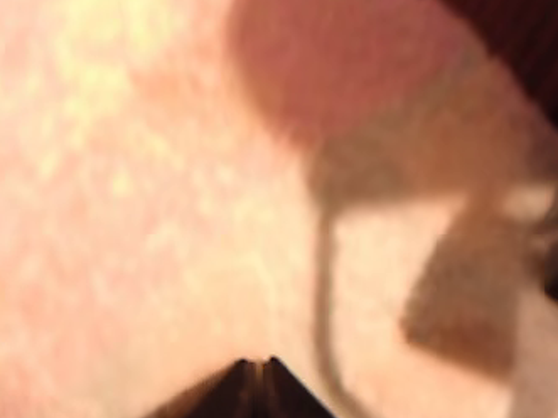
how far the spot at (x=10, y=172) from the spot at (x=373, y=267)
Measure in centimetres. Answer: 6.7
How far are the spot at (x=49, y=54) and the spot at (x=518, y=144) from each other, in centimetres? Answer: 9.5
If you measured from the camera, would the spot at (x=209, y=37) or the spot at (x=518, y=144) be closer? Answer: spot at (x=209, y=37)
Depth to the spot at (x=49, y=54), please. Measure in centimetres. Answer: 12.7
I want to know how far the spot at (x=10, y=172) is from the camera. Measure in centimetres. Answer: 12.1
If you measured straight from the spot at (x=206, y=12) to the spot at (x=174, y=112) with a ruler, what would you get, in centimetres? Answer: 2.0
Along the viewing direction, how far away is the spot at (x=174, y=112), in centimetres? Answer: 13.4
